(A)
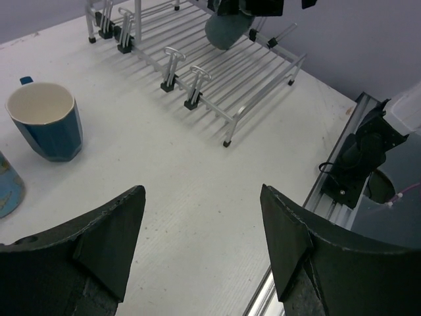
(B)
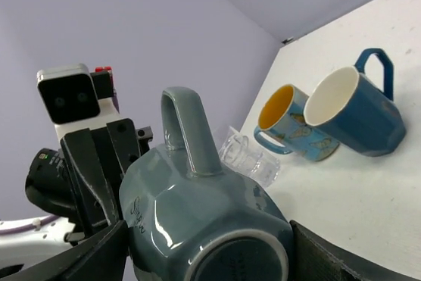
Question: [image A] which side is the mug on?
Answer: Left

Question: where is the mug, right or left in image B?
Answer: Right

